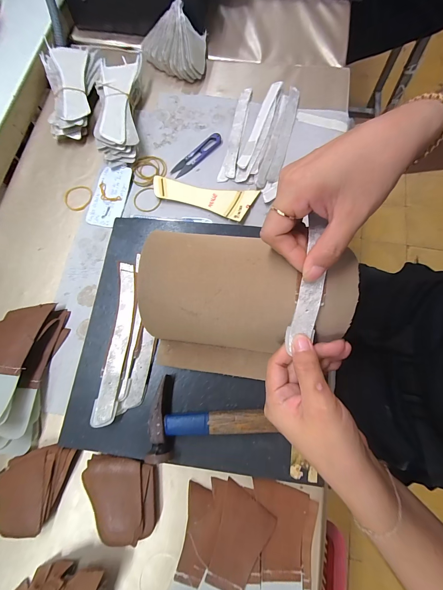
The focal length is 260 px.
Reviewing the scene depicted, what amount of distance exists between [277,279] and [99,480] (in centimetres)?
30.5

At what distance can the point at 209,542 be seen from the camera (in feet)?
0.948

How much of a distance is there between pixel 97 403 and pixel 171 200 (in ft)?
0.959

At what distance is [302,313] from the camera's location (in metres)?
0.218

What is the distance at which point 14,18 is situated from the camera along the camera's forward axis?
47.7 centimetres

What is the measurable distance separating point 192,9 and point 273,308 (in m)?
0.600

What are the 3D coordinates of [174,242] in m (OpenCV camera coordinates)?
(-0.041, -0.046, 0.232)

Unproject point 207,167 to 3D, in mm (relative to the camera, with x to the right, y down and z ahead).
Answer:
(-23, -205, 421)

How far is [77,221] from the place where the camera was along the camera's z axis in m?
0.400

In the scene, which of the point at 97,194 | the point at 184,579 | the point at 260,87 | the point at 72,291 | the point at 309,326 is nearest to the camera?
the point at 309,326

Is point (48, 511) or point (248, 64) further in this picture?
point (248, 64)

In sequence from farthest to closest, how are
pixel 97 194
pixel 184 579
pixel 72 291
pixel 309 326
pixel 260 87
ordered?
pixel 260 87 → pixel 97 194 → pixel 72 291 → pixel 184 579 → pixel 309 326

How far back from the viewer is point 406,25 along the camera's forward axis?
0.764m

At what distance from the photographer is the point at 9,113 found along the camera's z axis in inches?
16.69

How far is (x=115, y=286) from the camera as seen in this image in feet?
1.155

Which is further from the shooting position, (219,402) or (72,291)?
(72,291)

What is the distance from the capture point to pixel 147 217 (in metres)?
0.393

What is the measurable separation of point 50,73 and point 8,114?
4.04 inches

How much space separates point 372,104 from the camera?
4.023ft

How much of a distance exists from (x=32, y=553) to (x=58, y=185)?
48.4cm

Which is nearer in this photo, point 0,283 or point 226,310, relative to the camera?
point 226,310

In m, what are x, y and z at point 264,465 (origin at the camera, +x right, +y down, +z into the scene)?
(0.047, 0.189, 0.292)

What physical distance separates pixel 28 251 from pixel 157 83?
36.9 cm
